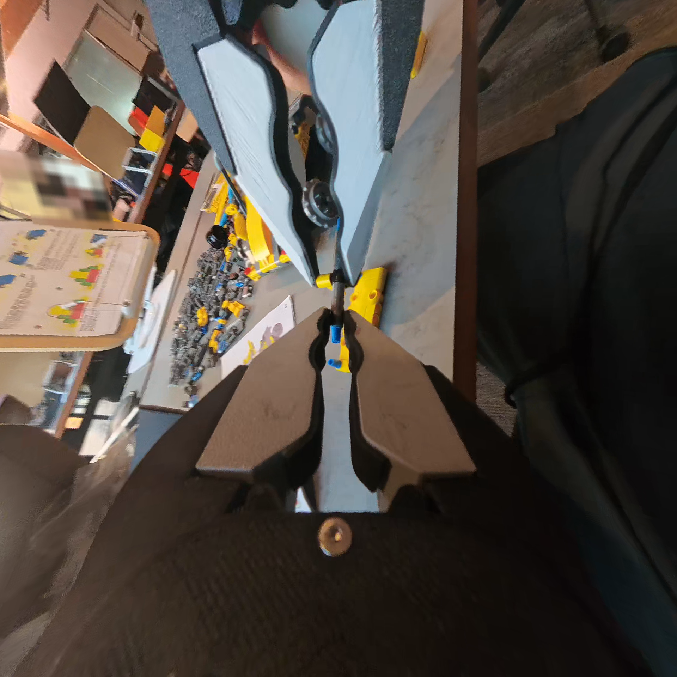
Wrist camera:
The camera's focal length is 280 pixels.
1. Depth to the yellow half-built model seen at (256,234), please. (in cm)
About 25.7 centimetres.
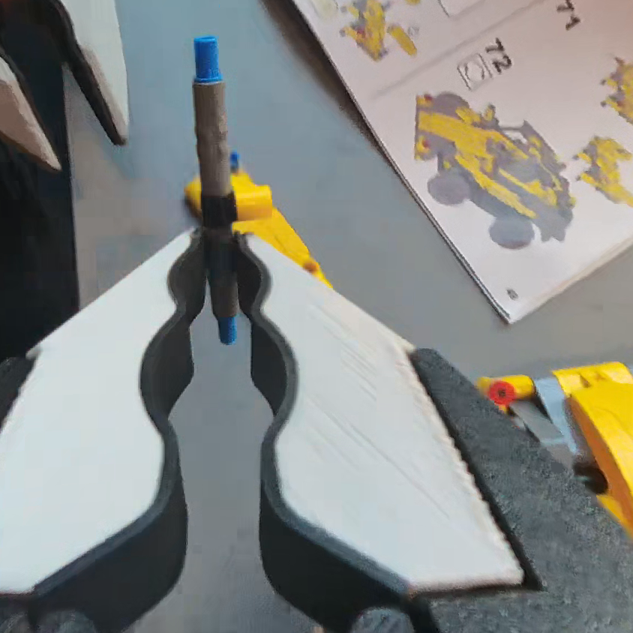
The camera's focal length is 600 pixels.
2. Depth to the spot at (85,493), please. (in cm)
About 7.0 centimetres.
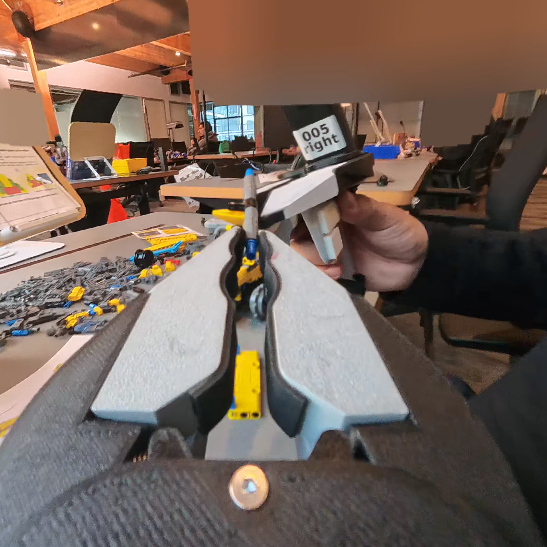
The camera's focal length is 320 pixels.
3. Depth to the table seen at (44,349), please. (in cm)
About 31.1 centimetres.
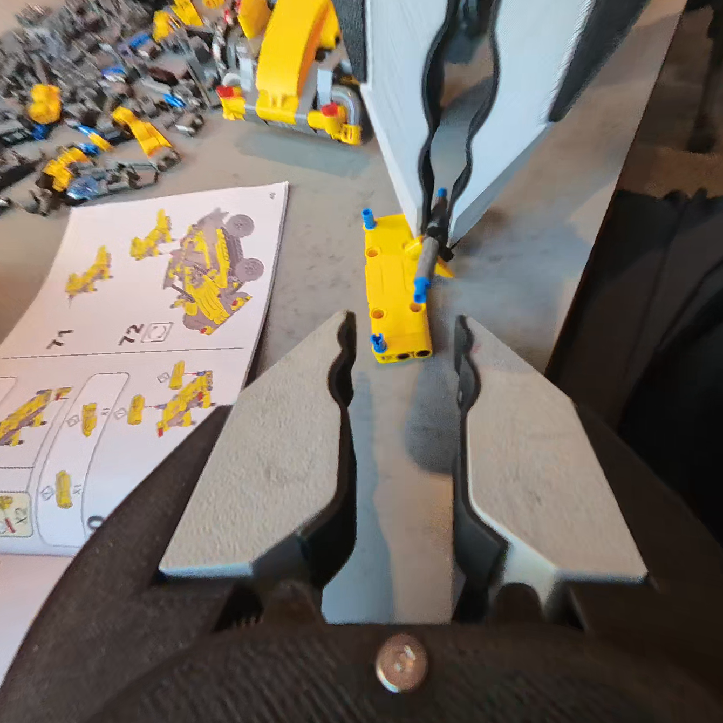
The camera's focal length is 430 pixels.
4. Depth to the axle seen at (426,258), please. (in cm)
About 16.0 centimetres.
